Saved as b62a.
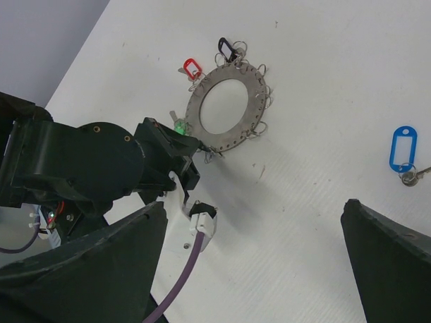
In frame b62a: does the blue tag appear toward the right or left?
right

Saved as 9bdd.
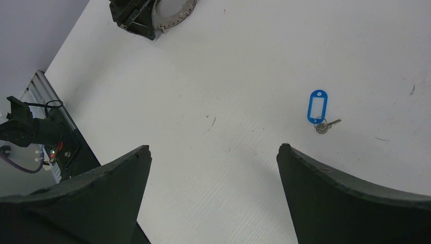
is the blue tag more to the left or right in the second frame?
right

